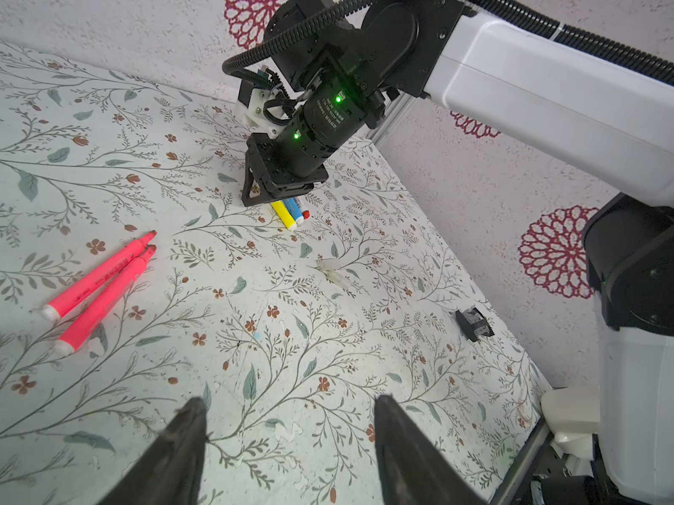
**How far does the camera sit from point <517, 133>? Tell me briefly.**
Somewhere near 23.5 centimetres.

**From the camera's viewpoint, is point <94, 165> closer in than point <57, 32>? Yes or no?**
Yes.

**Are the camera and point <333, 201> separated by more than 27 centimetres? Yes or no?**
Yes.

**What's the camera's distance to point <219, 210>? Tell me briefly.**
It's about 37.3 centimetres away.

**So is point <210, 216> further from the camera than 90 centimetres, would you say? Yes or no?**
No.

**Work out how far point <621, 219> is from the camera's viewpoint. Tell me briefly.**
Around 26.9 centimetres.

